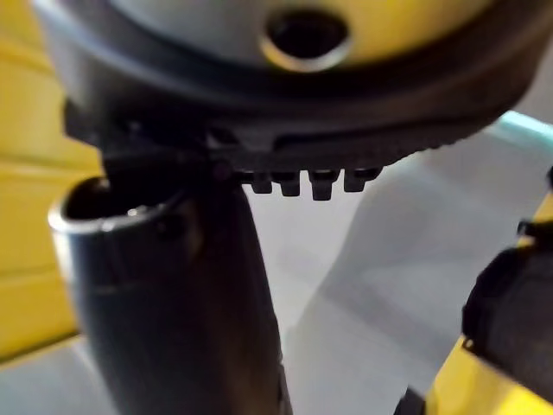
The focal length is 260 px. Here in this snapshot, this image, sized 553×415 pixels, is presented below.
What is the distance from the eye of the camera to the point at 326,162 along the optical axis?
0.071m

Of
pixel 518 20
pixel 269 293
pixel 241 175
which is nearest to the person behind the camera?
pixel 518 20

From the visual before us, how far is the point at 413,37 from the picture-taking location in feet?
0.158

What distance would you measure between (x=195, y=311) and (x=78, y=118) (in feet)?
0.169

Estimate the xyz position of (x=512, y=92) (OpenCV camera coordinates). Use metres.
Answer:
(0.054, -0.028, 0.060)

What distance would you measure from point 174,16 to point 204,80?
0.011m

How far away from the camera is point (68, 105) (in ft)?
0.197

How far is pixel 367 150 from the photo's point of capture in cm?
6.5

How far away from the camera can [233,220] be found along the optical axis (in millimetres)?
62

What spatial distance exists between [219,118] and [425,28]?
0.043m

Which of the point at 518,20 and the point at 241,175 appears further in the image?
the point at 241,175

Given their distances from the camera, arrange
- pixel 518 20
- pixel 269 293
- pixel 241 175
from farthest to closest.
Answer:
1. pixel 241 175
2. pixel 269 293
3. pixel 518 20

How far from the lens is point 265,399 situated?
77 millimetres

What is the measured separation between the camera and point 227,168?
2.50 inches

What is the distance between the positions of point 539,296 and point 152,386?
22.4 centimetres

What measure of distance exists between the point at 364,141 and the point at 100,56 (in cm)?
5.7

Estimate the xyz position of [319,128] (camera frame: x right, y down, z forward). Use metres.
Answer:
(0.008, -0.019, 0.058)

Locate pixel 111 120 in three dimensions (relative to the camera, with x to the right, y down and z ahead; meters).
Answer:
(-0.037, -0.020, 0.057)

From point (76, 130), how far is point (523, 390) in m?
0.265

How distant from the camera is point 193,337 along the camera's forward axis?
0.183ft

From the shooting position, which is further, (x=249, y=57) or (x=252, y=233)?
(x=252, y=233)

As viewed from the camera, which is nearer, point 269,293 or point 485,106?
point 485,106

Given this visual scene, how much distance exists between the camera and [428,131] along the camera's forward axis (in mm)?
60
